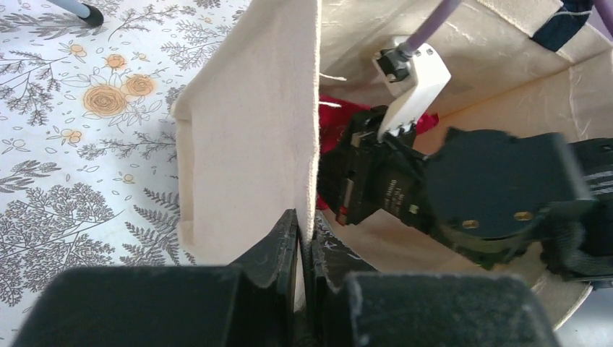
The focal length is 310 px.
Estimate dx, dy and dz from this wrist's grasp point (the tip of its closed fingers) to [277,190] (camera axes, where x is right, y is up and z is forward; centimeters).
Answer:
(-1.3, 1.2, 0.6)

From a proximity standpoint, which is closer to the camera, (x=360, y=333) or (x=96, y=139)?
(x=360, y=333)

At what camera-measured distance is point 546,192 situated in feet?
0.459

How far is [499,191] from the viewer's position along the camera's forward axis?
147mm

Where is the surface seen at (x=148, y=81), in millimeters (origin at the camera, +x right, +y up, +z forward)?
(-187, 112, 361)

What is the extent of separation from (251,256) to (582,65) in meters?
0.317

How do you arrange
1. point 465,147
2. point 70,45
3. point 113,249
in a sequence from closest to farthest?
point 465,147 → point 113,249 → point 70,45

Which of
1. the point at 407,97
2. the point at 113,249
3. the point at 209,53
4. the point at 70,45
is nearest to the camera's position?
the point at 407,97

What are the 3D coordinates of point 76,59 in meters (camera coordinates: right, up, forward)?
(-0.252, 0.128, 0.335)

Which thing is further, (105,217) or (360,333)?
(105,217)

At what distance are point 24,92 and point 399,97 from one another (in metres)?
0.353

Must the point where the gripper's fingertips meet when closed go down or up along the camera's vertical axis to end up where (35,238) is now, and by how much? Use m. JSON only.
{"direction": "down", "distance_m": 0.033}

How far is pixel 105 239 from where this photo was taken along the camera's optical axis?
28.0 centimetres

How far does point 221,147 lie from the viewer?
0.214 meters

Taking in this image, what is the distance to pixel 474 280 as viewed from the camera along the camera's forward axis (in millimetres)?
33

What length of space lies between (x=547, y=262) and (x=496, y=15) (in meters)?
0.177

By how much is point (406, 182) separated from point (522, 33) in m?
0.148

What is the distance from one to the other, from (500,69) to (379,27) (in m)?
0.132

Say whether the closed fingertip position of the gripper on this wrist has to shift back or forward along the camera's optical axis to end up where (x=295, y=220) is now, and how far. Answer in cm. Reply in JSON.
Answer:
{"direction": "back", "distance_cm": 2.5}

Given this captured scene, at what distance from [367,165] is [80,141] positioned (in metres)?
0.280

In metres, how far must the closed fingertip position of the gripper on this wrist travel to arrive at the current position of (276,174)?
0.025

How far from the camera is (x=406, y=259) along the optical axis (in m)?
0.323

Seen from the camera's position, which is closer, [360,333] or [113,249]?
[360,333]

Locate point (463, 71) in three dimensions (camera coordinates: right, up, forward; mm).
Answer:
(137, 93, 272)

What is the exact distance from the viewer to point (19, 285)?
0.244m

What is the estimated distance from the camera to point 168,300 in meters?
0.032

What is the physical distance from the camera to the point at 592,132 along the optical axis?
0.806ft
